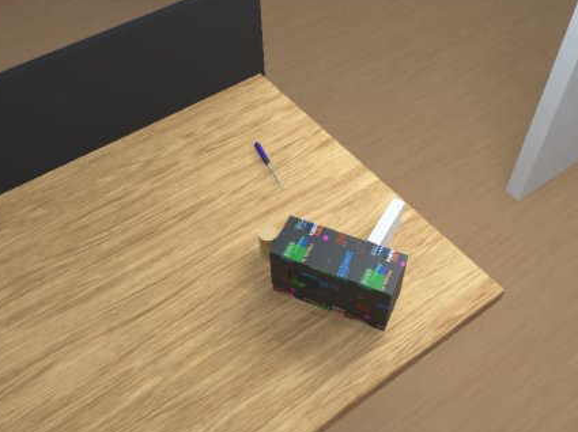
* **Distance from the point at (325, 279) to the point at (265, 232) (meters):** 0.140 m
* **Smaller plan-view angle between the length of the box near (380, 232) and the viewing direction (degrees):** 32 degrees
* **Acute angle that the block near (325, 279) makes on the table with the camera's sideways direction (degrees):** 24 degrees
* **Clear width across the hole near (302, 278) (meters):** 0.050 m
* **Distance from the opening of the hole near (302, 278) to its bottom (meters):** 0.007 m
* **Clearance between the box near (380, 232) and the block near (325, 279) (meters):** 0.034 m
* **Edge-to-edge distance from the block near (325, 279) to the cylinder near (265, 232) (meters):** 0.018 m
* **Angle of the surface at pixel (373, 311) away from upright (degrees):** 0 degrees
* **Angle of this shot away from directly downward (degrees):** 40 degrees
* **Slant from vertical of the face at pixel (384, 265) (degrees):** 90 degrees
